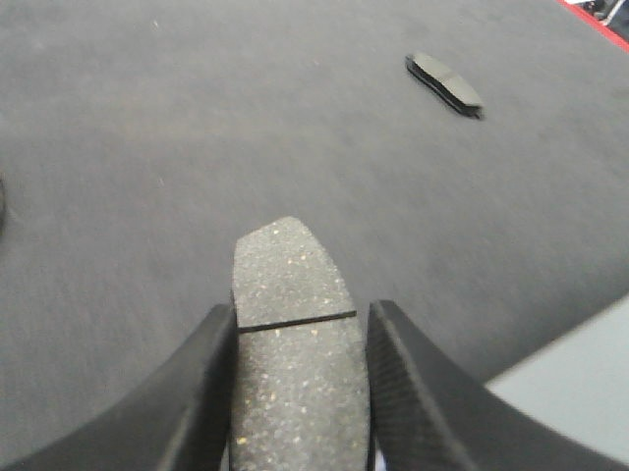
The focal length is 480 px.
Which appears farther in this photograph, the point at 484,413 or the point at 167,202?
the point at 167,202

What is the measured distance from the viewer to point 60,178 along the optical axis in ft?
1.284

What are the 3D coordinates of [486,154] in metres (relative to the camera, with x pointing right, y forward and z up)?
(0.191, 0.510, 0.064)

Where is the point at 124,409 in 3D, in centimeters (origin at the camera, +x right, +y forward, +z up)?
(-2.8, 7.7, -3.1)

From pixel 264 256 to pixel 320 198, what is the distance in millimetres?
279

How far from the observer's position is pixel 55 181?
388 mm

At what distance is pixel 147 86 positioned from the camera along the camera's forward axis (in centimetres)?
47.6

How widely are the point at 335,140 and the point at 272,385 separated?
390 mm

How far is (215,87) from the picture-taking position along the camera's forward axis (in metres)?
0.495

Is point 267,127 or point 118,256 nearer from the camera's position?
point 118,256

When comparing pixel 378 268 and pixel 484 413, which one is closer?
pixel 484 413

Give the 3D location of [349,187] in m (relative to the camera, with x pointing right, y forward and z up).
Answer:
(0.042, 0.444, 0.025)

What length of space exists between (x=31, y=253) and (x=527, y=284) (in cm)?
39.1

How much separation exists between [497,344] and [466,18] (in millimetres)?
496

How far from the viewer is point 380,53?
0.592m

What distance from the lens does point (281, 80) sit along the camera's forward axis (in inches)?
20.55

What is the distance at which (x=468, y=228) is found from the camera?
442 mm

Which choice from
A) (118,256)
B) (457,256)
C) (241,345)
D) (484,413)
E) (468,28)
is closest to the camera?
(484,413)

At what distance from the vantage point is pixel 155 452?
0.210 ft

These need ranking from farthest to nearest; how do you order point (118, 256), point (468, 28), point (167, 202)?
1. point (468, 28)
2. point (167, 202)
3. point (118, 256)

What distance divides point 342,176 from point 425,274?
0.118 m

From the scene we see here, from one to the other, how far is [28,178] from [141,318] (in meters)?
0.154

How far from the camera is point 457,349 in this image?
36.6 centimetres
